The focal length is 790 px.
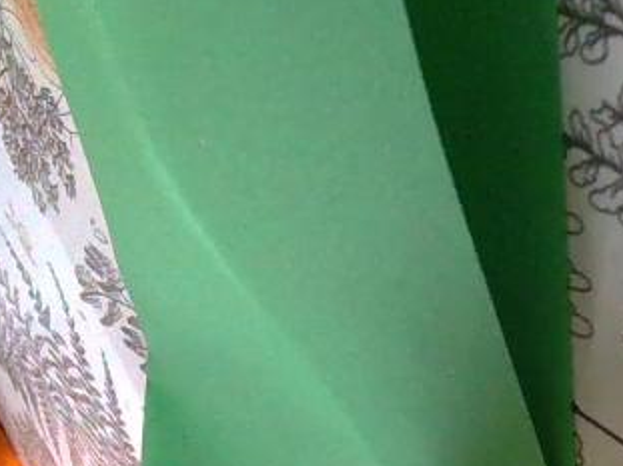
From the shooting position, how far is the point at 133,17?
109mm

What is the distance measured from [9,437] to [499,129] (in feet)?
1.210

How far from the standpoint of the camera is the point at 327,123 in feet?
0.263

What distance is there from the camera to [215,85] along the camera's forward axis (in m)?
0.097

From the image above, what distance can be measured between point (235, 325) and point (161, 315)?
0.088 ft

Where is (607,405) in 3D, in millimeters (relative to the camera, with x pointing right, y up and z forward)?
(25, -14, 62)

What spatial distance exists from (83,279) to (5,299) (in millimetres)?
97

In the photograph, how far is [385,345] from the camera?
8.4 cm

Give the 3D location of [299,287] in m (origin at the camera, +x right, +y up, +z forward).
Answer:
(-0.001, -0.007, 0.096)

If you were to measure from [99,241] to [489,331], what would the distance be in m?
0.109

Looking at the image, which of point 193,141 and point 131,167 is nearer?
point 193,141

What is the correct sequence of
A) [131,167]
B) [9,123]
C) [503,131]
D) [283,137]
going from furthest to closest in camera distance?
[9,123]
[131,167]
[283,137]
[503,131]

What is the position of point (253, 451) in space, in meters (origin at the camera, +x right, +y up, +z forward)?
(-0.009, -0.035, 0.128)

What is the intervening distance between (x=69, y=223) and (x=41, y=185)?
0.046 ft

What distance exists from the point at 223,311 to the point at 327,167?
43 mm

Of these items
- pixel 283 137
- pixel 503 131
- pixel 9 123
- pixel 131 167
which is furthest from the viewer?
pixel 9 123

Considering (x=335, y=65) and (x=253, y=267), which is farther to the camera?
(x=253, y=267)

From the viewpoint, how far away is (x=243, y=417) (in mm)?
128

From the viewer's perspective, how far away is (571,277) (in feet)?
0.201

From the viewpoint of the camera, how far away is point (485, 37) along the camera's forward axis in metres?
0.060

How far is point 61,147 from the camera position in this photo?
162 millimetres

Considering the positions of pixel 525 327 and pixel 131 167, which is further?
pixel 131 167

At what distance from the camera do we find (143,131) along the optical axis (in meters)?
0.119
